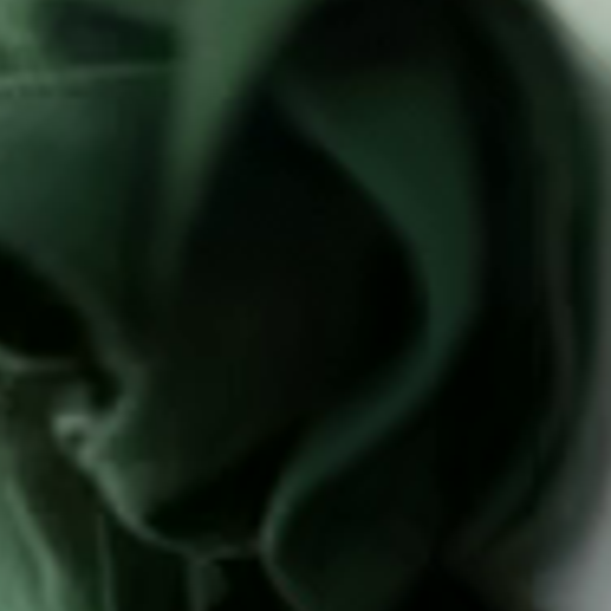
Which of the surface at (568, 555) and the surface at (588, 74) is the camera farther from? The surface at (568, 555) sits farther back.
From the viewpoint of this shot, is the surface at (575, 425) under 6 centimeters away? No
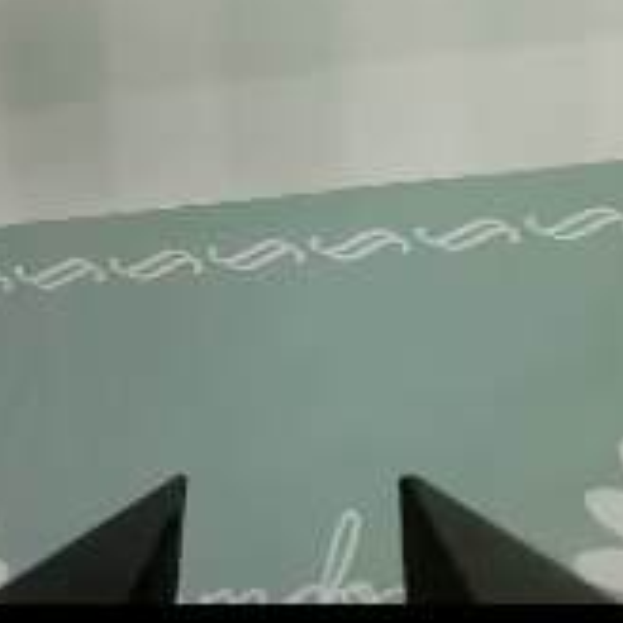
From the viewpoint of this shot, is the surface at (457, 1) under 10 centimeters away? No
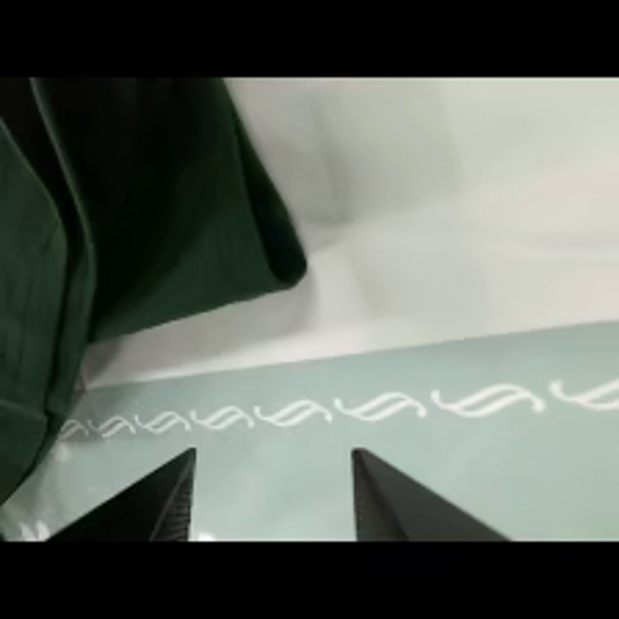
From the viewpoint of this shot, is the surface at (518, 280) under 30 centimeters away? Yes
